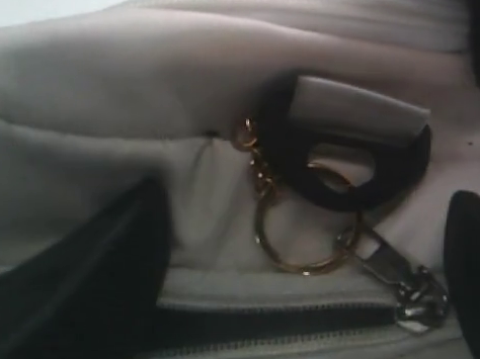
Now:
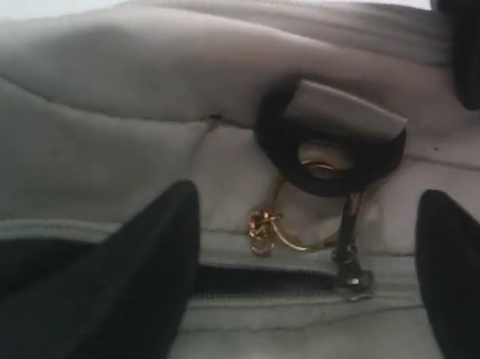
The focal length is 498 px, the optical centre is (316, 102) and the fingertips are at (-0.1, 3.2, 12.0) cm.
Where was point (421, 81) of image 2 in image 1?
[439, 70]
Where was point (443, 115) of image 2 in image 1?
[469, 106]
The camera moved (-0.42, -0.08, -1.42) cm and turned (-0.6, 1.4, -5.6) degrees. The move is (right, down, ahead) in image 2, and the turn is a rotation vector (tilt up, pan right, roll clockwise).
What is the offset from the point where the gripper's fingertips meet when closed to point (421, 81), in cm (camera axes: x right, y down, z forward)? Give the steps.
Same point in image 1: (439, 70)
Lens distortion: small
With the camera's turn undone = (439, 70) rotated by (0.6, -1.4, 5.6) degrees = (429, 76)
Parallax in x = 429 − 421 = 8 px, too small to triangulate
Depth by eye ≈ 14.7 cm
Right of the camera = (x − centre x) × depth / focal length = (421 − 316) × 14.7 / 498 = 3.1 cm
Down from the camera = (y − centre y) × depth / focal length = (81 − 102) × 14.7 / 498 = -0.6 cm
From the fingertips = (right, down, depth) − fingertips = (3.1, -0.6, 14.7) − (-0.1, 3.2, 12.0) = (3.2, -3.8, 2.7) cm
Between the fingers? no
